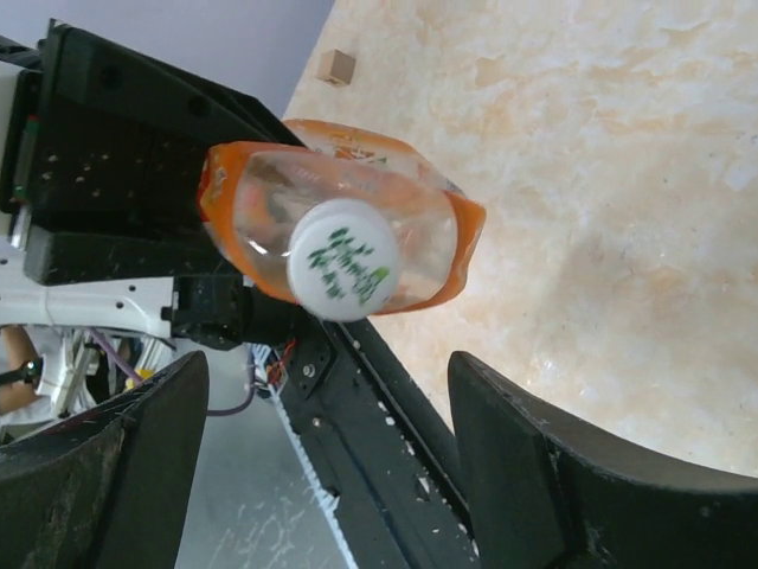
How wide must the gripper open to fit around the cap at 344,263 in centimeters? 2.9 cm
In this picture, how far from the camera is the cap at 344,263 in centimeters? 12.9 cm
